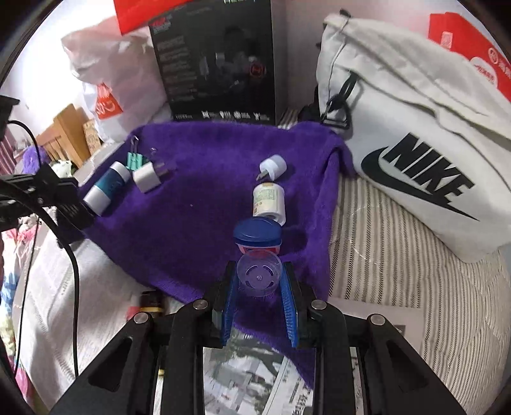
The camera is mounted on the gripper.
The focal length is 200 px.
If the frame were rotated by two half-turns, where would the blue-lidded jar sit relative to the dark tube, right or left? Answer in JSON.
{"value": "right"}
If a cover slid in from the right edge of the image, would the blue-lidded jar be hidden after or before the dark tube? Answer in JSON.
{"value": "before"}
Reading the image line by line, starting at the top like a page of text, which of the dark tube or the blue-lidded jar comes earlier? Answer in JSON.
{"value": "the blue-lidded jar"}
